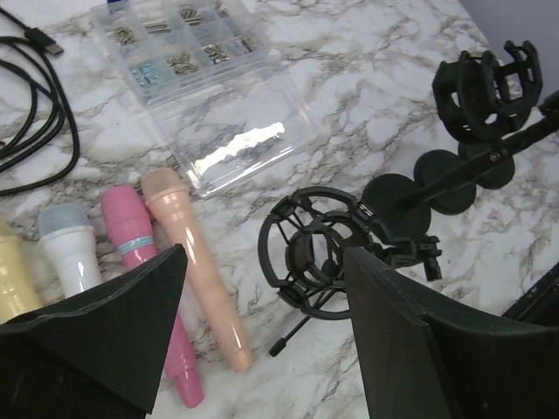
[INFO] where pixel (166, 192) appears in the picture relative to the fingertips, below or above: above
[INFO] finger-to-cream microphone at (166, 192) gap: 24.5 centimetres
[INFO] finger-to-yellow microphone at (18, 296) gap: 28.9 centimetres
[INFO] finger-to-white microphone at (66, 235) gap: 26.2 centimetres
